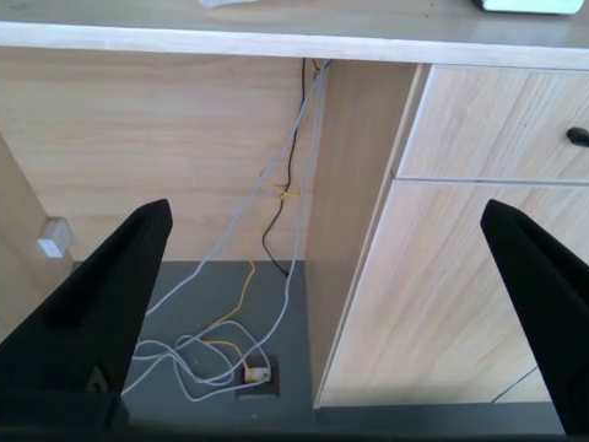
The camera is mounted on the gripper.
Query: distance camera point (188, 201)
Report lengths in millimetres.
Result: ~1136 mm
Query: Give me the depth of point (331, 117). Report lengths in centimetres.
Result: ~80 cm
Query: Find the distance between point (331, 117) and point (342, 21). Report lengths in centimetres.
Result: ~44 cm
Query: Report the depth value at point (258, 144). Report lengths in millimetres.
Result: ~996 mm
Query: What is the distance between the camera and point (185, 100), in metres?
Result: ~0.91 m
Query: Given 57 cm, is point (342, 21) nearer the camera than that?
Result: yep
